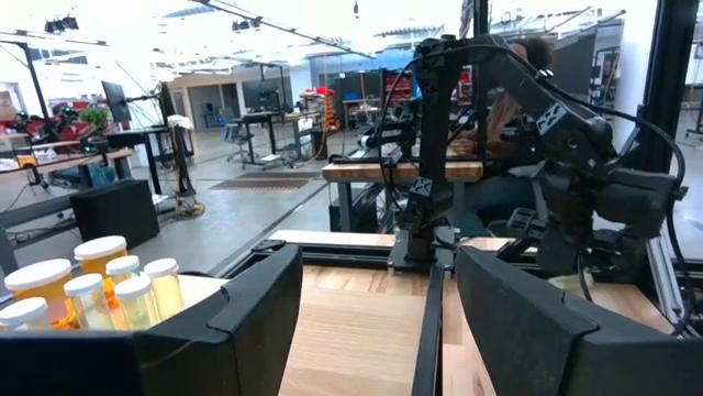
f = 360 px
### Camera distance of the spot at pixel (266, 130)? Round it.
About 5.8 meters.

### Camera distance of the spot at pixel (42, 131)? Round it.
About 3.1 meters.

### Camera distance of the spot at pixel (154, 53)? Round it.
About 5.0 meters.

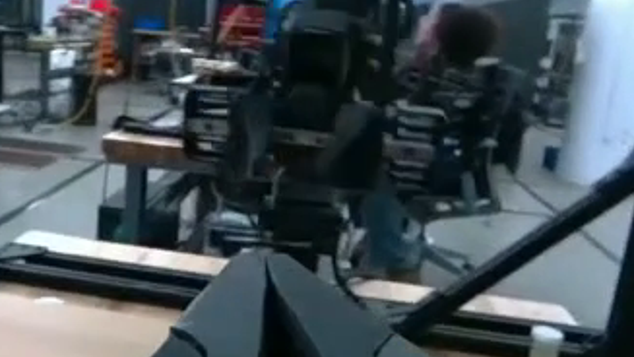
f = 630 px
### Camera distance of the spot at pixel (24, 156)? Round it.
About 4.5 meters.

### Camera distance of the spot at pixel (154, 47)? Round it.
About 5.0 meters.

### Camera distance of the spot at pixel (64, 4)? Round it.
About 4.9 meters.

